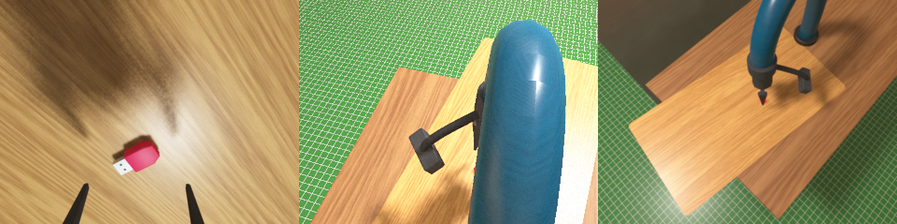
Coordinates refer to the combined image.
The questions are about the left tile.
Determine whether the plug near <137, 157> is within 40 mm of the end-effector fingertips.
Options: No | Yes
Yes
